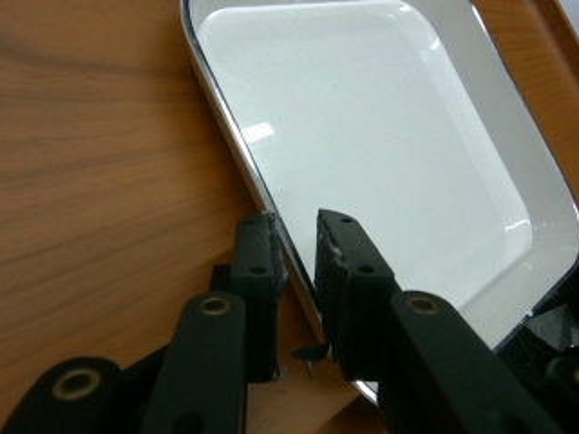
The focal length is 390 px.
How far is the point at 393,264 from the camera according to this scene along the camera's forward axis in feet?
0.47

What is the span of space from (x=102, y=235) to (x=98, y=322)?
0.070ft

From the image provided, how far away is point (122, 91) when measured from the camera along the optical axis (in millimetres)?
108

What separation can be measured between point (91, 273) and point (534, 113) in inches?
9.63

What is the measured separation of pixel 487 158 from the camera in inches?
7.58

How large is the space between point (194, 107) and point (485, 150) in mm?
143

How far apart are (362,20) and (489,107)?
0.241 feet

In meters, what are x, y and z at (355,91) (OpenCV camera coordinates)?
(0.026, -0.050, 0.159)

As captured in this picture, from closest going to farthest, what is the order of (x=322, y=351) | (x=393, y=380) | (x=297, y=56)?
(x=393, y=380)
(x=322, y=351)
(x=297, y=56)

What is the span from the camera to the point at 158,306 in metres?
0.10

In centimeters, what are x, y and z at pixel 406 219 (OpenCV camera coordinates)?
(4.4, 0.1, 15.4)

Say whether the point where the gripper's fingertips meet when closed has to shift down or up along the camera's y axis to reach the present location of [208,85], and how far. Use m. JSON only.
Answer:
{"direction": "up", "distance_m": 0.044}

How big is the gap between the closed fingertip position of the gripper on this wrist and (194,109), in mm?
51

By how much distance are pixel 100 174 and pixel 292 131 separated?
6.5cm

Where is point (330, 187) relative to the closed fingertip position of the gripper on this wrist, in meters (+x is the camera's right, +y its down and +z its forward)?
(0.012, -0.018, 0.024)

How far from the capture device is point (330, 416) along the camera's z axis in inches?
4.58

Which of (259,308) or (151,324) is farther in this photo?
(151,324)

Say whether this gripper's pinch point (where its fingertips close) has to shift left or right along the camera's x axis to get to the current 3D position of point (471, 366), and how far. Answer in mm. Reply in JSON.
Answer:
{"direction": "right", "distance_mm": 23}

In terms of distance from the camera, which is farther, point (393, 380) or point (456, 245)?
point (456, 245)

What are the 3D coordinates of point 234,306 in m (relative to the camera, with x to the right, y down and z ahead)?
(-0.009, 0.015, 0.065)

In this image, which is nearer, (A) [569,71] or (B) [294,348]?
(B) [294,348]

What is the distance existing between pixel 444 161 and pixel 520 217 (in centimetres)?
4.9

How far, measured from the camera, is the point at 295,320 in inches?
4.46

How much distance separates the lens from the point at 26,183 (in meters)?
0.09

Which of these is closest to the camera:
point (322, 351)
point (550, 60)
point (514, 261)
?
point (322, 351)

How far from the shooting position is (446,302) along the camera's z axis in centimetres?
7.0

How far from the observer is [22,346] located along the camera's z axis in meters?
0.08
